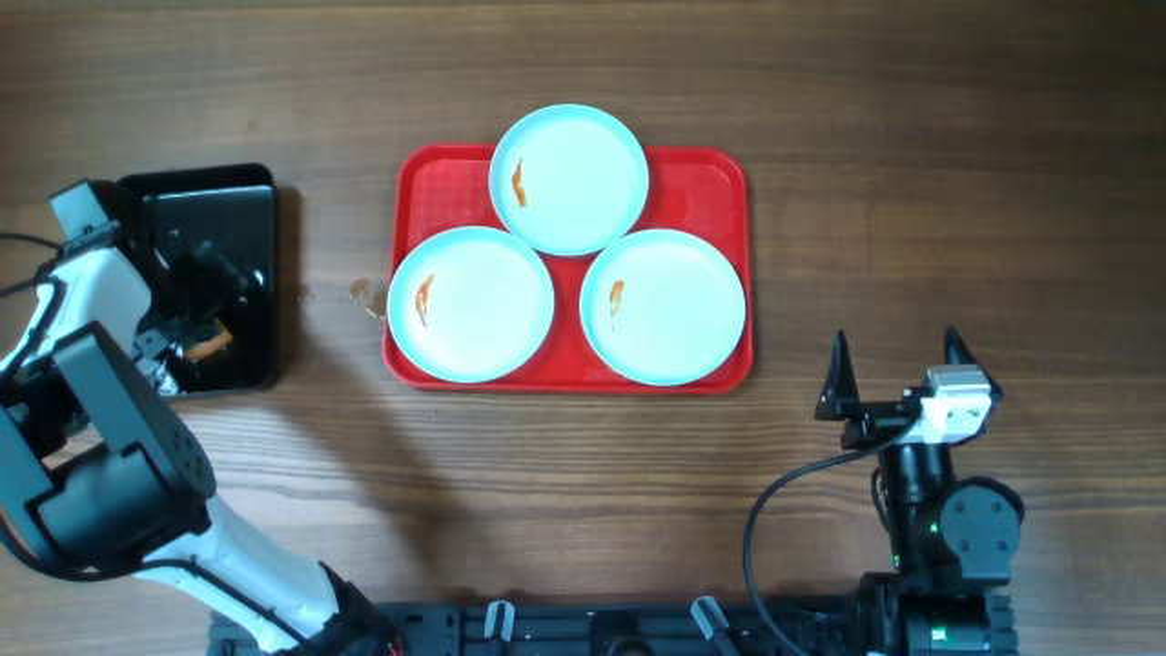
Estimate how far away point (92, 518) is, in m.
0.471
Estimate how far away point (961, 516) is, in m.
0.589
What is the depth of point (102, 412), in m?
0.472
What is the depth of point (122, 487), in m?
0.474
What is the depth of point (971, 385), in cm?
70.4
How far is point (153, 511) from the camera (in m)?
0.483
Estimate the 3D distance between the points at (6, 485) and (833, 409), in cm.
57.6
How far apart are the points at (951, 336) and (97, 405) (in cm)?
65.6
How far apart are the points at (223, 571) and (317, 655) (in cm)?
16.2
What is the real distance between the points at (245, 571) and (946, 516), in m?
0.492
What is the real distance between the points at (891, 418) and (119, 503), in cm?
55.8
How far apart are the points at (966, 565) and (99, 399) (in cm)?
56.4
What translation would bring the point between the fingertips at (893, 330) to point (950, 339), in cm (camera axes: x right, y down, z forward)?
4.8, 0.8, -0.7
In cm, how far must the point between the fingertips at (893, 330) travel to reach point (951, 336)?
4.9
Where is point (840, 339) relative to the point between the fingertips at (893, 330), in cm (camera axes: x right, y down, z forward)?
-5.2, 0.8, -1.4
